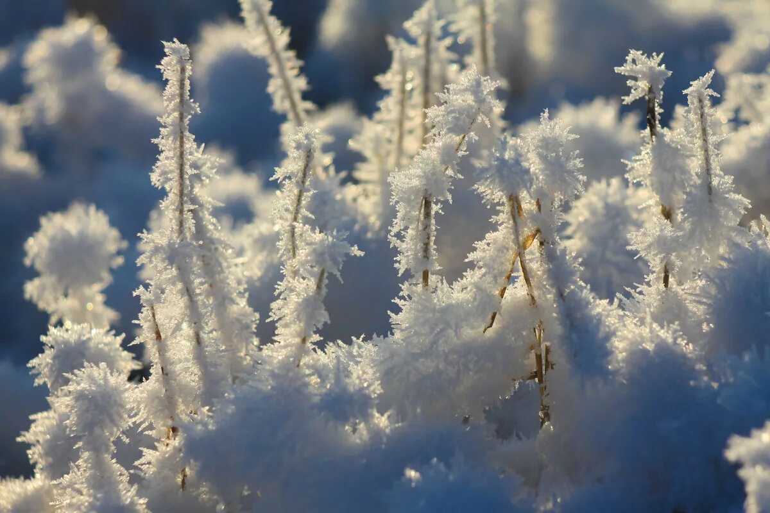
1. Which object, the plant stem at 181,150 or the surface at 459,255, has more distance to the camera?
The surface at 459,255 is further away.
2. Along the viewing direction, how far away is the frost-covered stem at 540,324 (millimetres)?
Roughly 198 millimetres.
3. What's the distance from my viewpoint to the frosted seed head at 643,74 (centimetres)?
About 20.7 centimetres.
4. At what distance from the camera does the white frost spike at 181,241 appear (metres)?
Maybe 0.207 metres.
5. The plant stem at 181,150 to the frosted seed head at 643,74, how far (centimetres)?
Estimated: 8.2 centimetres.
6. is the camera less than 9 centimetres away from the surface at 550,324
no
